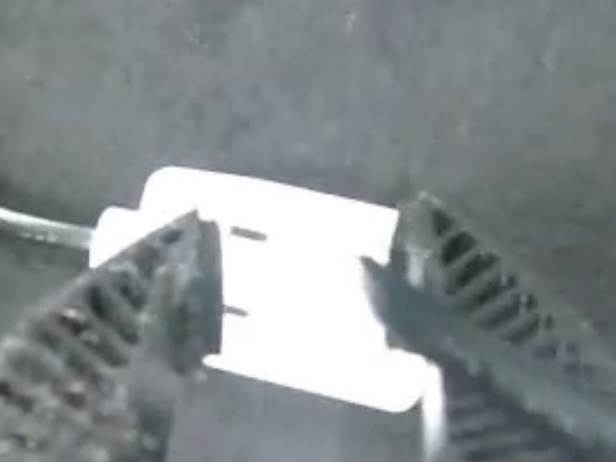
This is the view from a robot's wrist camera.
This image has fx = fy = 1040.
is the spot at pixel (605, 275) further away than 8 cm from cam
Answer:
yes
Give me the depth of the spot at pixel (218, 126). Reply in plain English.
Answer:
Approximately 18.2 cm.
What's the camera depth reading for the spot at pixel (504, 287)? Reply in plain English.
Answer:
Approximately 11.5 cm.
How far off is the spot at pixel (97, 204) from whoever took this picture? Reply in plain English.
Answer:
18.5 cm from the camera.
Could you estimate how far the spot at pixel (278, 94) is from the camera? Reply in plain English.
Answer:
The depth is 18.0 cm.
Depth reading at the spot at pixel (383, 26)? Reply in plain English.
Answer:
Estimated at 17.8 cm.
